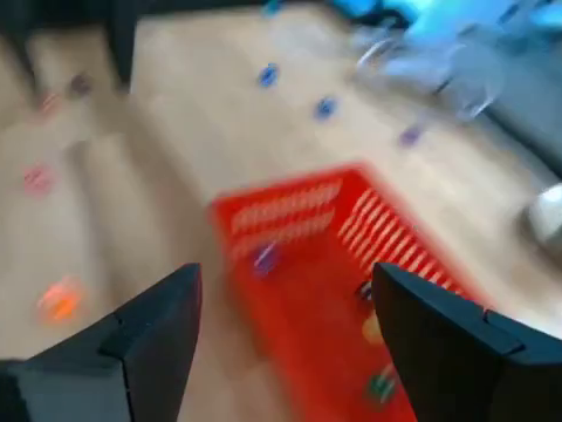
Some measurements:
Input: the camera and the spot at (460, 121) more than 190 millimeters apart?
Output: yep
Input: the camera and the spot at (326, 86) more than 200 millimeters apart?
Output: yep
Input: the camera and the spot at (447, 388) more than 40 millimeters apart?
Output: yep
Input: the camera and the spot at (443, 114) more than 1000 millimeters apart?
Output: nope
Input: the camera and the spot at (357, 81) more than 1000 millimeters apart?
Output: nope
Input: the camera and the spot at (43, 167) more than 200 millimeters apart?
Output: yep
